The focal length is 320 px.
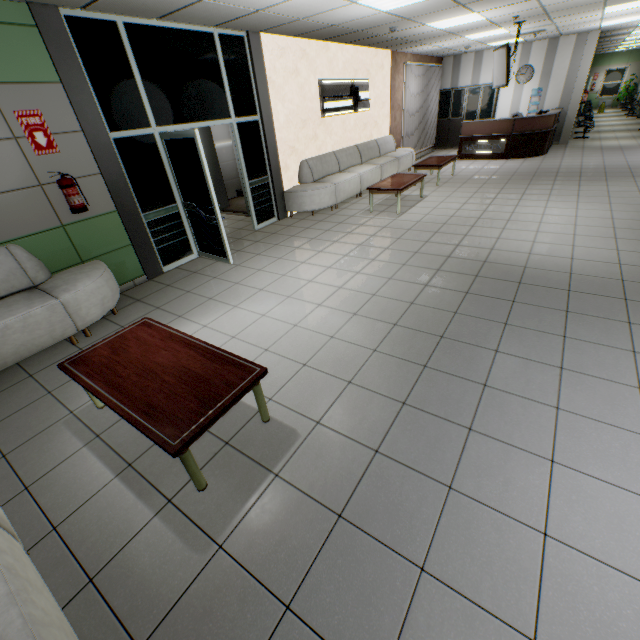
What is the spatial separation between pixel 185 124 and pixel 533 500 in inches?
248

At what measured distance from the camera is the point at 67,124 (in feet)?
12.9

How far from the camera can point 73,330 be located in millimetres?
3717

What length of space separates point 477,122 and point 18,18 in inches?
461

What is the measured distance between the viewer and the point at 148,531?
1.95 meters

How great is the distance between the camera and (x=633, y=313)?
3.25 metres

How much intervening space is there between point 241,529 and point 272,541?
209 mm

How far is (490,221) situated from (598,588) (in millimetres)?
5688

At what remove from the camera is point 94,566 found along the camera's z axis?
5.98 feet

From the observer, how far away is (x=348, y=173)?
8109mm

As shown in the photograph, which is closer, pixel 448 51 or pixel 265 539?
pixel 265 539

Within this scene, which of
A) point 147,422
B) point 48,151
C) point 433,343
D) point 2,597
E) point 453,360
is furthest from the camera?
point 48,151

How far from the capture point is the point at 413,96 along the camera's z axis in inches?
448

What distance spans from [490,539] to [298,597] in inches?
41.9

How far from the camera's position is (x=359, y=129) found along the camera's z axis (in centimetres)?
923

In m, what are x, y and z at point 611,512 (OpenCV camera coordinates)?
(1.63, 1.08, 1.79)

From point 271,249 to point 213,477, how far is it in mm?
4342

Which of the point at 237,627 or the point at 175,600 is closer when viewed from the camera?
the point at 237,627

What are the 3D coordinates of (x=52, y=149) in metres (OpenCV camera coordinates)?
(-3.24, -2.07, 3.88)

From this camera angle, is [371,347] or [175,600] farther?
[371,347]

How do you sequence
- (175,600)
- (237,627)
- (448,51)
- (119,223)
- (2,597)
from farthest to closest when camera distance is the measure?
(448,51), (119,223), (175,600), (237,627), (2,597)

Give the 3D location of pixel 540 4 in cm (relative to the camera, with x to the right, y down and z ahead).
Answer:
(426, -609, 618)

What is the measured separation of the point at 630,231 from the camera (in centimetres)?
494
